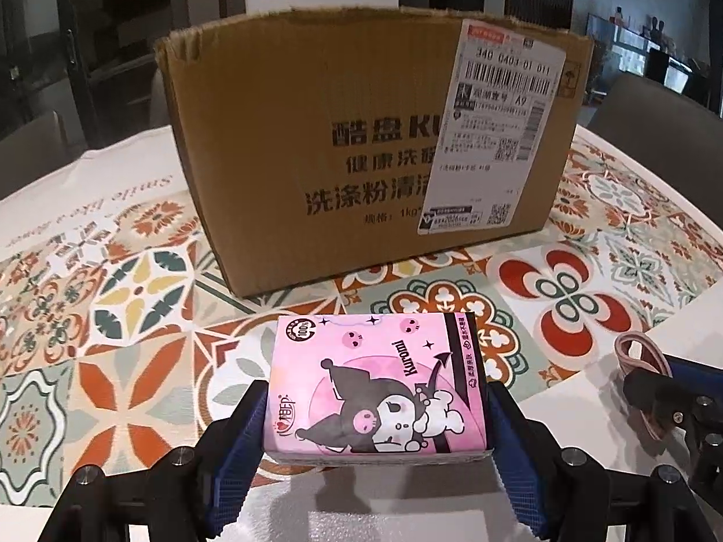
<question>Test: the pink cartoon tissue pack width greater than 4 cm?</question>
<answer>yes</answer>
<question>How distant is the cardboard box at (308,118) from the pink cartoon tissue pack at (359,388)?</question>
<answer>11.3 cm</answer>
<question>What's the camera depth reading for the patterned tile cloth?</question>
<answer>18.0 cm</answer>
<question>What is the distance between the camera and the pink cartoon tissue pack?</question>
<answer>10.8 cm</answer>
